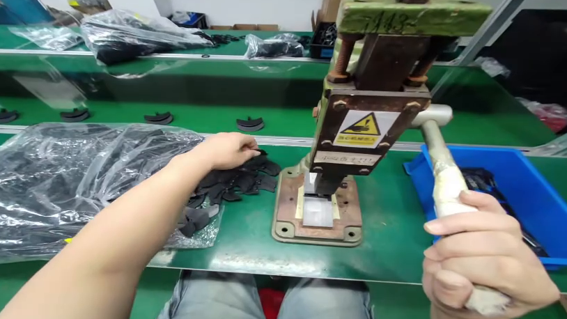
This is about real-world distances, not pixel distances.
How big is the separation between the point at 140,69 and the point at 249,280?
128.7 centimetres

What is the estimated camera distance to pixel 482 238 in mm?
158

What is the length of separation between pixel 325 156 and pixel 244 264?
11.19 inches

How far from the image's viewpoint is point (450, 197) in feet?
0.668

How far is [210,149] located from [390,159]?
44.2 centimetres

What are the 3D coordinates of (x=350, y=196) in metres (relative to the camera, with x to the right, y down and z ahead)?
(0.134, 0.102, 0.448)

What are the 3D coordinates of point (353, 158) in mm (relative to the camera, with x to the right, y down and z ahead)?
(81, 0, 268)

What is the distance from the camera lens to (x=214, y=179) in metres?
0.492

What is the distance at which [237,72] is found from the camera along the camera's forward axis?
1173 millimetres

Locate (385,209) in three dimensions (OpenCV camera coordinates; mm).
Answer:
(216, 144, 466)

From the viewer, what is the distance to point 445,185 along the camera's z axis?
8.42 inches

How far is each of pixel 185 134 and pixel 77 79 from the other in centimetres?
203.0

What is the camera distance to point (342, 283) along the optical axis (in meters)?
0.482

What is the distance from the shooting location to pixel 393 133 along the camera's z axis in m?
0.229

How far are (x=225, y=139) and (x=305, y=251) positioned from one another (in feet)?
0.987

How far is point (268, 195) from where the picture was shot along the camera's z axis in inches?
18.62

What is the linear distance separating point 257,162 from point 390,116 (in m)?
0.376

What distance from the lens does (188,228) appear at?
389 millimetres
